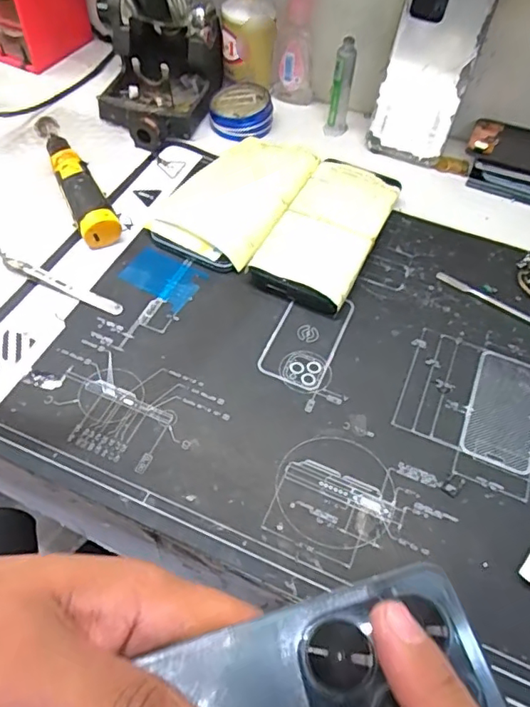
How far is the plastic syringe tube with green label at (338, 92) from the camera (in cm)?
52.7
